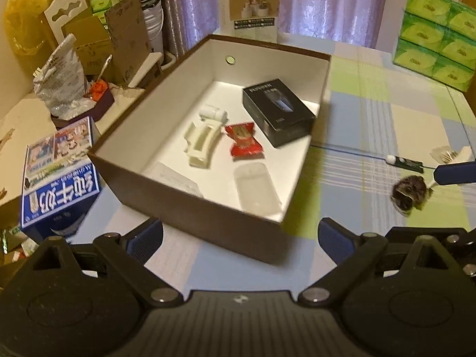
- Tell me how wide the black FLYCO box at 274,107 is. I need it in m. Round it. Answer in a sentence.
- Measured across, the black FLYCO box at 274,107 comes to 0.08 m.
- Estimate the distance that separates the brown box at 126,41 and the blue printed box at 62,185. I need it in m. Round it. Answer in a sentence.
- The 3D distance between the brown box at 126,41 and the blue printed box at 62,185 comes to 0.85 m.
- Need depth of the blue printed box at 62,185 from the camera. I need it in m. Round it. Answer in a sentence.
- The z-distance from the camera to the blue printed box at 62,185 is 0.43 m.
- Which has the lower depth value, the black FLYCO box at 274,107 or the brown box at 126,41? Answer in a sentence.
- Looking at the black FLYCO box at 274,107 and the brown box at 126,41, what sits nearer the lens is the black FLYCO box.
